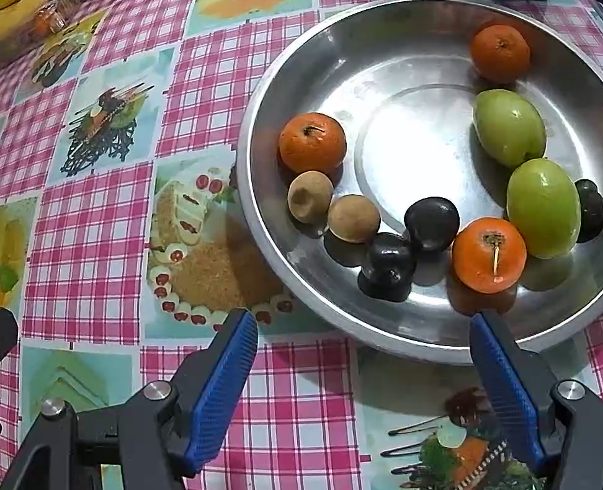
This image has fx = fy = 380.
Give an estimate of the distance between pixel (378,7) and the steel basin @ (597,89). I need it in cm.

around 15.6 centimetres

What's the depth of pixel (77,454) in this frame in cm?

around 6.3 centimetres

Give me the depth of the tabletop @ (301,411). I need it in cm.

around 17.6 centimetres

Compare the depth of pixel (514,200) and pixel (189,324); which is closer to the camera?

pixel (514,200)

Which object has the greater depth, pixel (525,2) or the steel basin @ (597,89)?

pixel (525,2)

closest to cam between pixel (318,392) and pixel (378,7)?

pixel (318,392)

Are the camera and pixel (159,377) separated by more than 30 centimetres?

no

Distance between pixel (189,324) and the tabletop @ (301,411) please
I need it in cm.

around 7.8 centimetres

